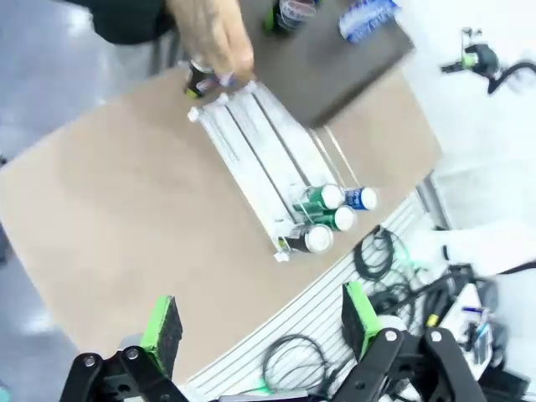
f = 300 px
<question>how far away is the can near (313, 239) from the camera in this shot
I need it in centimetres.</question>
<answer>54 centimeters.</answer>
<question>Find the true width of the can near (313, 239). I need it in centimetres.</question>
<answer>5 centimeters.</answer>
